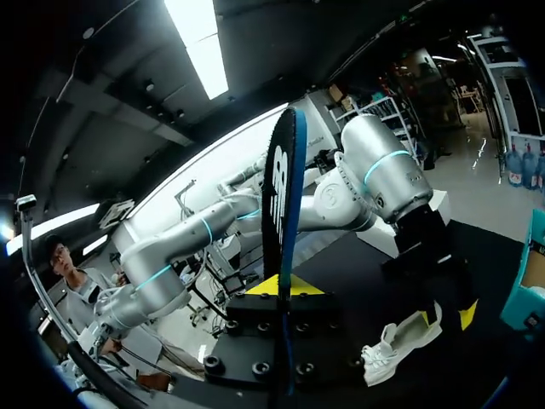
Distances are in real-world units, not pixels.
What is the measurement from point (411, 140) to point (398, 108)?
2.094 feet

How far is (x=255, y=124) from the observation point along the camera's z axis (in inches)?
175.03

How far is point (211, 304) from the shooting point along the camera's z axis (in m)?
1.585

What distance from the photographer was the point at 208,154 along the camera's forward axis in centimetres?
434.8

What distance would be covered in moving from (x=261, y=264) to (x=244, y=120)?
4.248 meters

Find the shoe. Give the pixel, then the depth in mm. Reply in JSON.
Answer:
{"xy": [400, 342], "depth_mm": 275}

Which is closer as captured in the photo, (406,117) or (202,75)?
(202,75)

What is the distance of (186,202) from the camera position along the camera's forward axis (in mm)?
4392

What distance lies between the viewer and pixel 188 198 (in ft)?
14.393

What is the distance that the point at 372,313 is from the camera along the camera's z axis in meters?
0.452

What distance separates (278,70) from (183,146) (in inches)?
127.78

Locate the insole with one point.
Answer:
(281,196)

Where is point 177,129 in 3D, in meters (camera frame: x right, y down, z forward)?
(-2.353, -1.760, 3.101)

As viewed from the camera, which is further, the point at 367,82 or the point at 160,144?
the point at 160,144

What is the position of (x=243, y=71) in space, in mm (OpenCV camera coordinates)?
(-910, -2981, 2922)

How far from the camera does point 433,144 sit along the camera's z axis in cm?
232.3

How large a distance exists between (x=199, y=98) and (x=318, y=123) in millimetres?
3259

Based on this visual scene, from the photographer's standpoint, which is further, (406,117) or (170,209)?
(170,209)

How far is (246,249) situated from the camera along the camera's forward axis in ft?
5.124
